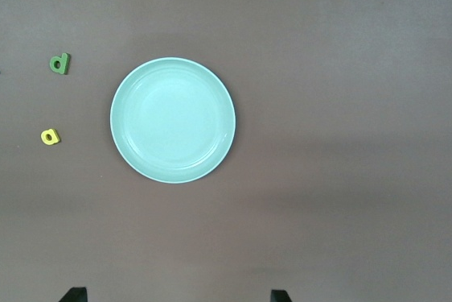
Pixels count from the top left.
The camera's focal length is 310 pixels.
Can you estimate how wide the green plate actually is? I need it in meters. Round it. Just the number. 0.20
